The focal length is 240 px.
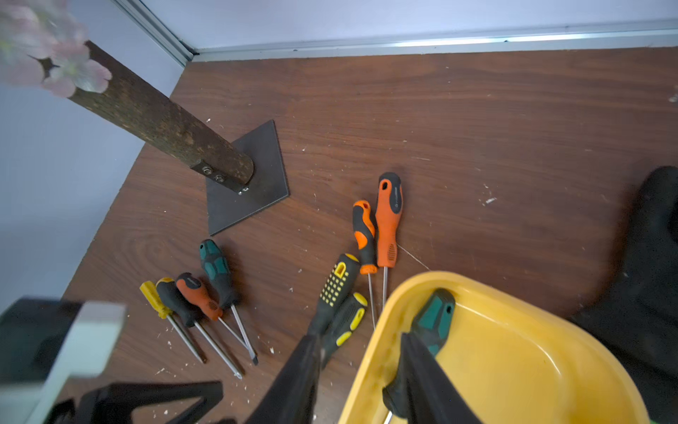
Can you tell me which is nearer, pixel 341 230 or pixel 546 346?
pixel 546 346

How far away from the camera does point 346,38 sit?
0.399 m

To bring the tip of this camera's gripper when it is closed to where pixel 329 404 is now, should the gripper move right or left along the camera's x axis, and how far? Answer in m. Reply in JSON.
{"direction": "left", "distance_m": 0.027}

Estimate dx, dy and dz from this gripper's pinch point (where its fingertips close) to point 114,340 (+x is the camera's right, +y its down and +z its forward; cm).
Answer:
(-14.2, 1.7, 4.2)

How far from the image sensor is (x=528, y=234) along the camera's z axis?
24.1 cm

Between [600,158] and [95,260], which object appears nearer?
[600,158]

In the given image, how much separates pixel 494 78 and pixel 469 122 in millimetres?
68

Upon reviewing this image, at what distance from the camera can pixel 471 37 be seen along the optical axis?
329mm

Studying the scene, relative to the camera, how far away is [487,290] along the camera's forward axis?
178 millimetres

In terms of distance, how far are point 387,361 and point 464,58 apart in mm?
374

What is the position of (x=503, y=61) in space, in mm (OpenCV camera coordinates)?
(203, -189, 314)

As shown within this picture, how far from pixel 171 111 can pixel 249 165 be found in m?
0.128

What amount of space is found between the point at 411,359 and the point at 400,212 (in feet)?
0.679

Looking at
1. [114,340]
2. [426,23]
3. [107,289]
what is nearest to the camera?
[114,340]

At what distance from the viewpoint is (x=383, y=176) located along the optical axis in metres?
0.280

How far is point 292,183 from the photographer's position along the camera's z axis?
359 millimetres

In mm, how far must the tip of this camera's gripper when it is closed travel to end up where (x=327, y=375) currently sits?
200

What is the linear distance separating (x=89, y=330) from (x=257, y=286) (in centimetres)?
19.7

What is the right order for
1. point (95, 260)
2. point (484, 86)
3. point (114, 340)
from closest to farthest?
point (114, 340)
point (484, 86)
point (95, 260)

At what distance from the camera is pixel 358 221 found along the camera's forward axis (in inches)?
10.95

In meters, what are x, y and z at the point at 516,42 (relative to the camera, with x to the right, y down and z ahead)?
(0.218, -0.209, 0.310)

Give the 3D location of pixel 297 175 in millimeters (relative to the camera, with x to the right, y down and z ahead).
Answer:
(-79, -54, 361)

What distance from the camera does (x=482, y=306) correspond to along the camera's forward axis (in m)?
0.219

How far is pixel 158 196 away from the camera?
1.491 feet

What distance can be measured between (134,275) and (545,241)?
1.950 feet

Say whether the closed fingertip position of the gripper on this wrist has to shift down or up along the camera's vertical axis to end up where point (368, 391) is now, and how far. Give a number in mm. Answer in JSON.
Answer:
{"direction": "down", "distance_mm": 87}

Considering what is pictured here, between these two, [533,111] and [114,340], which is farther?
[533,111]
